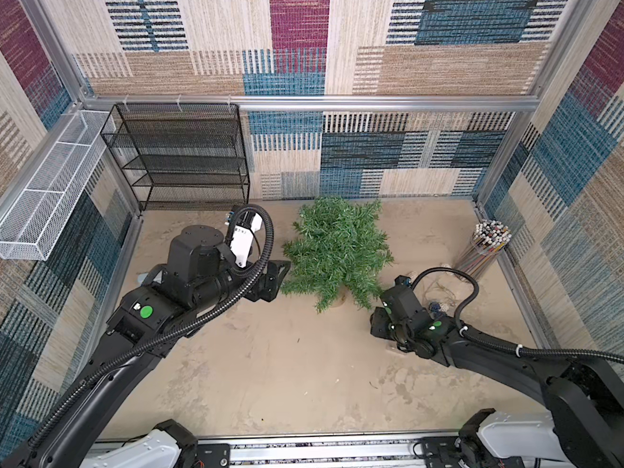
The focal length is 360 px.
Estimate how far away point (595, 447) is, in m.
0.416
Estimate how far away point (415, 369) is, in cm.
87.6
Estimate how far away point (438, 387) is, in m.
0.850
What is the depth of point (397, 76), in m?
0.938
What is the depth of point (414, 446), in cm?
75.7
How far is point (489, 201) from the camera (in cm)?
124.0
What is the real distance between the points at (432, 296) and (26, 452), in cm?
90.5
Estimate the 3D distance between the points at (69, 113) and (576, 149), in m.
1.237
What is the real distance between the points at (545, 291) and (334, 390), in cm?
63.4
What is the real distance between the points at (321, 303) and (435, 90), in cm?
65.7
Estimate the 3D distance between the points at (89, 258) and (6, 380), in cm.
36.4
